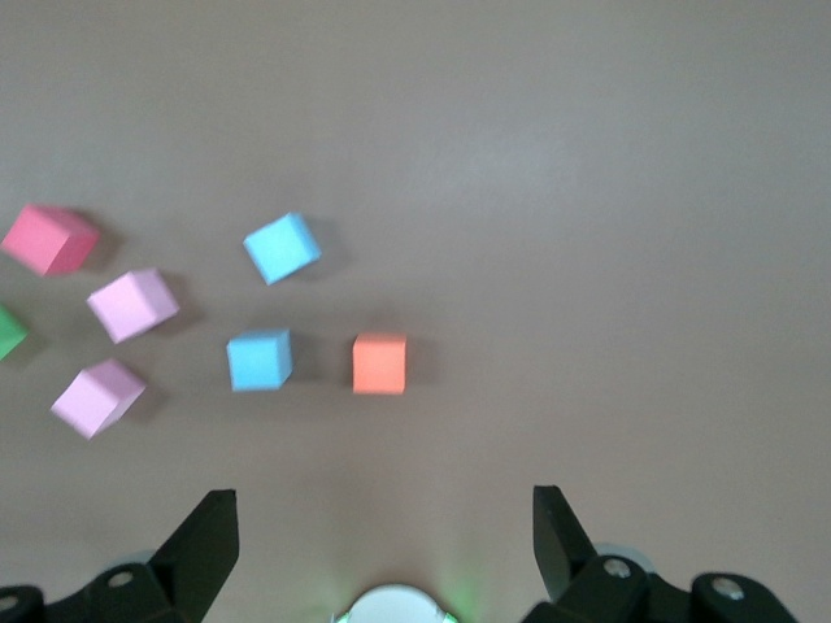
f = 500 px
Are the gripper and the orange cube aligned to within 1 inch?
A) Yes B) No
B
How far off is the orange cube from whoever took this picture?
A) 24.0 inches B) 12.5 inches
A
